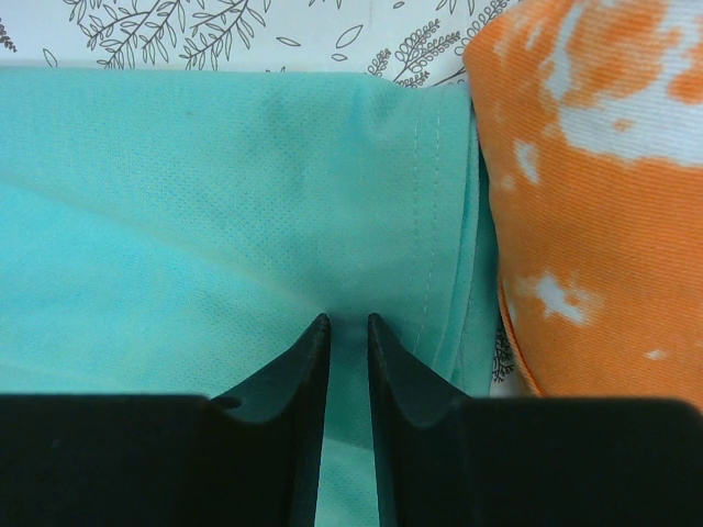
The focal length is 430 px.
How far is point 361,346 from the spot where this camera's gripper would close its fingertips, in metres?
0.014

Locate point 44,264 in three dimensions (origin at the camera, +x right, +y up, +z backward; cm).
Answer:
(-11.5, 0.2, -16.0)

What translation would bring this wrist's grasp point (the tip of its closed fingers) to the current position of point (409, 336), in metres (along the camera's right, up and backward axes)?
(0.022, -0.005, -0.003)

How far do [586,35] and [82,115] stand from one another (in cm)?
14.4

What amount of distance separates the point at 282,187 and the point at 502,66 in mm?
74

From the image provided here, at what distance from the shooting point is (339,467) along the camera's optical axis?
17.1 cm

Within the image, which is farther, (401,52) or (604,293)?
(401,52)

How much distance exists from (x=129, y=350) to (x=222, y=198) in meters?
0.074

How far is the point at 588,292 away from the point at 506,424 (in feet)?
0.254

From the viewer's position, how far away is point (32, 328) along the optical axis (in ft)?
0.550

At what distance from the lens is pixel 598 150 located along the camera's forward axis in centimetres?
8.1

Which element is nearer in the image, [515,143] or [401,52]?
[515,143]

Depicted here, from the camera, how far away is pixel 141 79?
0.437 feet

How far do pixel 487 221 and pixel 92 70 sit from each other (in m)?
0.132

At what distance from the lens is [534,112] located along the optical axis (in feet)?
0.289

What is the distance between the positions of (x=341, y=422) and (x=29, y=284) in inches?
5.14

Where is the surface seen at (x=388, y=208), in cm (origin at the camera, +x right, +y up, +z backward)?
(1.2, 1.9, -13.7)

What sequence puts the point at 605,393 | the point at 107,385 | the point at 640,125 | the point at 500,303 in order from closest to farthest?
the point at 640,125 < the point at 605,393 < the point at 500,303 < the point at 107,385

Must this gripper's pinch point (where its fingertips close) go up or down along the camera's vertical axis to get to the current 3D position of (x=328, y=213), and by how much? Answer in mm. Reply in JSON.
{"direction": "up", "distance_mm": 37}

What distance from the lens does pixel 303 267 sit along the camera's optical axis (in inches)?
5.83

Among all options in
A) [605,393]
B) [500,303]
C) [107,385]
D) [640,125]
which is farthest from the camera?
[107,385]

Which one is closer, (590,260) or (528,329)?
(590,260)

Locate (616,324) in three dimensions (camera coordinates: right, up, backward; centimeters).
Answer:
(6.0, -1.3, -9.7)

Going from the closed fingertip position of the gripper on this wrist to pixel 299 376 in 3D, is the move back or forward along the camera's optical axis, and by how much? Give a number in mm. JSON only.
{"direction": "back", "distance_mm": 59}

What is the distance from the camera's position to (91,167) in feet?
0.470

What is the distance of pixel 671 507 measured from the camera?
2.9 centimetres

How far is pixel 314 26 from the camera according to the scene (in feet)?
0.411
